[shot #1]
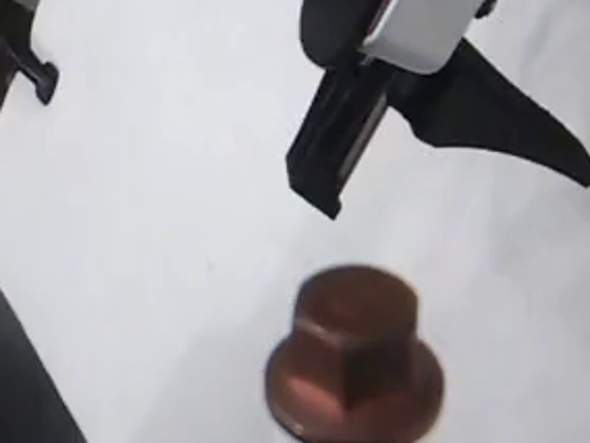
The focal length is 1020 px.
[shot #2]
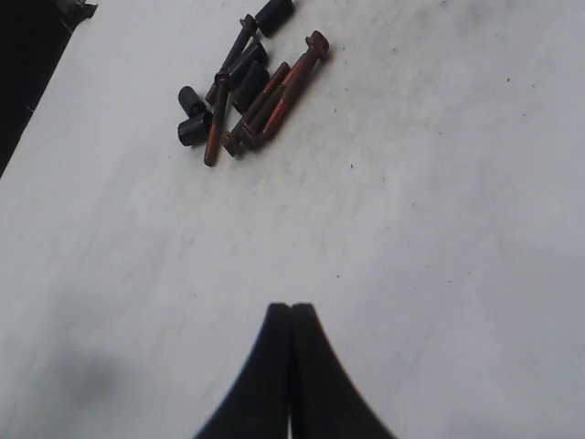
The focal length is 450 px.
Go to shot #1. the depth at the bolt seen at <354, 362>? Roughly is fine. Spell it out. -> Ten centimetres
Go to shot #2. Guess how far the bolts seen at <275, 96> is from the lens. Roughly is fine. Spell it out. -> Thirty-one centimetres
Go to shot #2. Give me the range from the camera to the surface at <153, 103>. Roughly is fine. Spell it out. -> Forty-two centimetres
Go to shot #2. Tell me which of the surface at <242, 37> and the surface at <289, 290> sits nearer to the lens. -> The surface at <289, 290>
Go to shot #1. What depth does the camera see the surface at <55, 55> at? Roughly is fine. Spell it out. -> Sixty-eight centimetres
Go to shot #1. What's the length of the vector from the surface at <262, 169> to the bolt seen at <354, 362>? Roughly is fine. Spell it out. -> Forty centimetres
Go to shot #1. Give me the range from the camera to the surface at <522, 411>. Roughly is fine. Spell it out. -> Thirty-six centimetres
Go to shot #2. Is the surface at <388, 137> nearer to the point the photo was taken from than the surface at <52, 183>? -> Yep
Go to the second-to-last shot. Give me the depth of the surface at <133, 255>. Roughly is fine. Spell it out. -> Fifty-six centimetres
